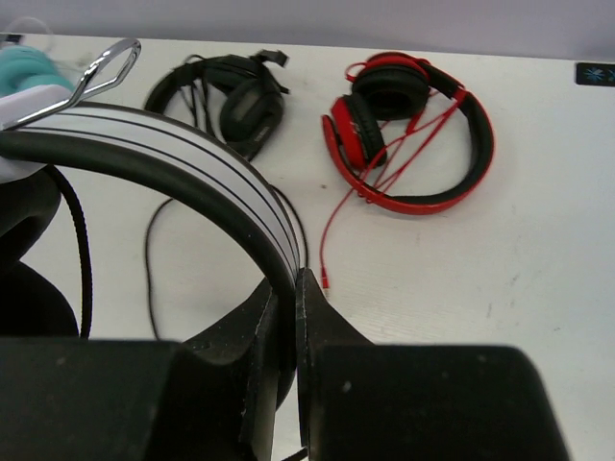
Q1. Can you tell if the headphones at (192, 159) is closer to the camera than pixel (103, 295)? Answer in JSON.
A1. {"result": true}

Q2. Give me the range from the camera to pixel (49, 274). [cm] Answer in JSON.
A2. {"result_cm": 48.9}

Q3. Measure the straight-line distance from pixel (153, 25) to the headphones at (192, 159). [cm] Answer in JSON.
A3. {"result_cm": 62.0}

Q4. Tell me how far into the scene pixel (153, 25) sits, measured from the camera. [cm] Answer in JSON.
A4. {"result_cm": 58.8}

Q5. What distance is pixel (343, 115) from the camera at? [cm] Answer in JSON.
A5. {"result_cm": 38.8}

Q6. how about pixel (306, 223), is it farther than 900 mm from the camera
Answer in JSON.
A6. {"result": false}

